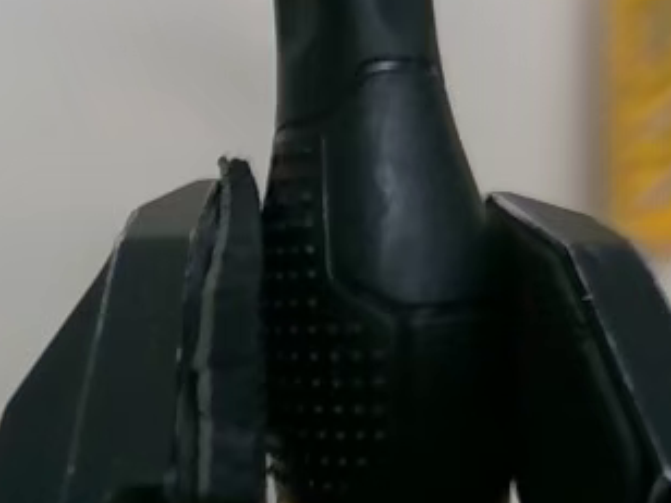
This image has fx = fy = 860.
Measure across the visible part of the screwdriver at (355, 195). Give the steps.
Physical size: about 2.1 cm
Edge pixels: (264, 204), (477, 184)
Size in the image = sqrt((477 - 264)^2 + (204 - 184)^2) = 214 px
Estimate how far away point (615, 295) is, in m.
0.066
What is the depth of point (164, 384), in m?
0.060
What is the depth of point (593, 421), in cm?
6.3
